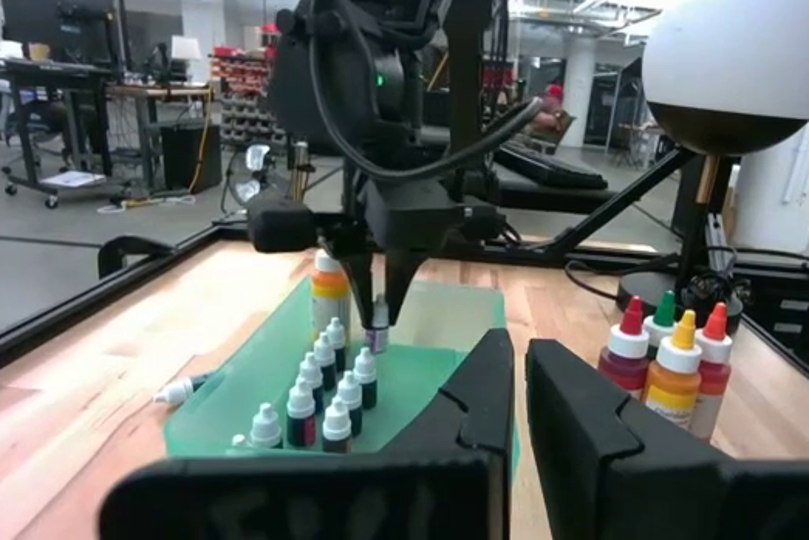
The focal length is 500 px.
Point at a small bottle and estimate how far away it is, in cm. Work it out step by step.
Location: (672, 376)
Endpoints: (652, 362), (696, 370)
Span in the image = sqrt((696 - 652)^2 + (370 - 362)^2) = 45 px
True span ≈ 3.1 cm
Distance from the camera = focal length * true span / span in the image = 500 * 3.1 / 45 = 34.4 cm
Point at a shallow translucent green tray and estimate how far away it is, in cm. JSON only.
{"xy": [452, 313], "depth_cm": 58.7}
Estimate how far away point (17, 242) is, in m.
2.448
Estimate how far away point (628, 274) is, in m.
0.906
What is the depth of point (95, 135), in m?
3.569
